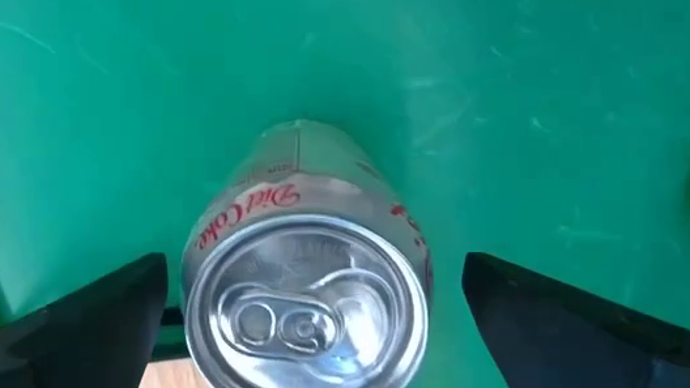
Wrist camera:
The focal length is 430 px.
**Question:** In the wrist image, what vertical offset does the can have from the end effector's pointing axis in mm? Format: JSON Use signs: + is down.
**Answer:** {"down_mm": -8}

**Question:** What is the lateral distance, with direction, from the gripper tips to the can in mm? Format: JSON Count right as positive.
**Answer:** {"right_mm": -6}

